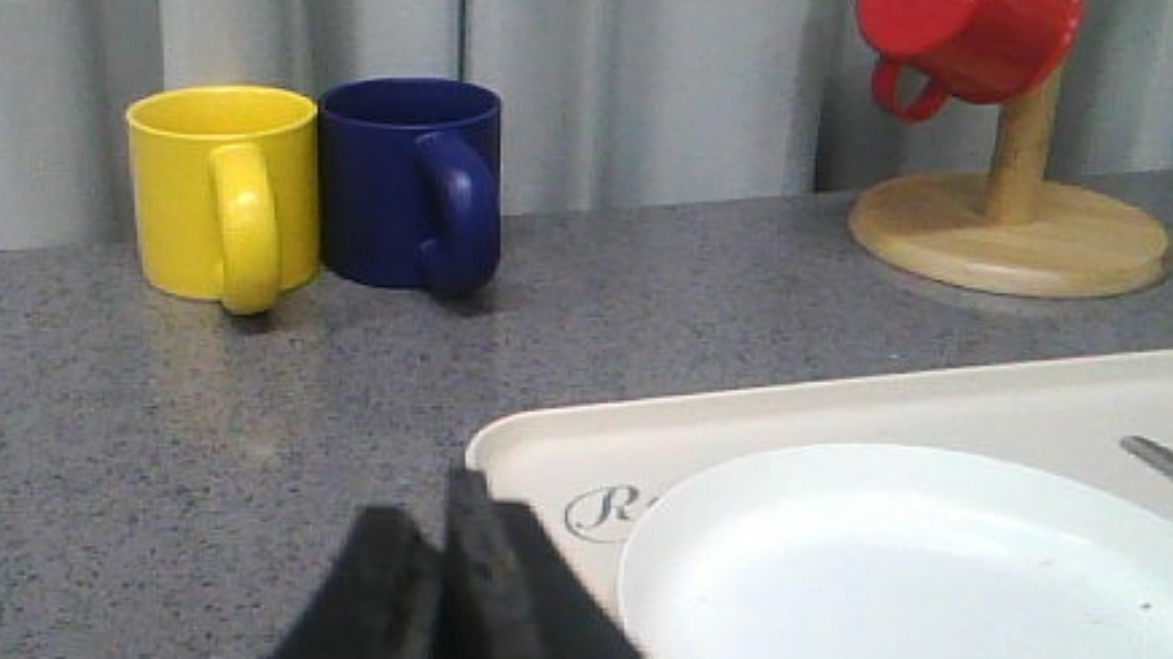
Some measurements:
To pick up the yellow mug at (224,154), how wide is it across, in inches? Answer: approx. 3.3 inches
ok so the tray and the yellow mug at (224,154), which one is further away from the camera in this shot Answer: the yellow mug
depth from camera for the red mug at (969,6)
I need it in inches. Answer: approx. 21.7 inches
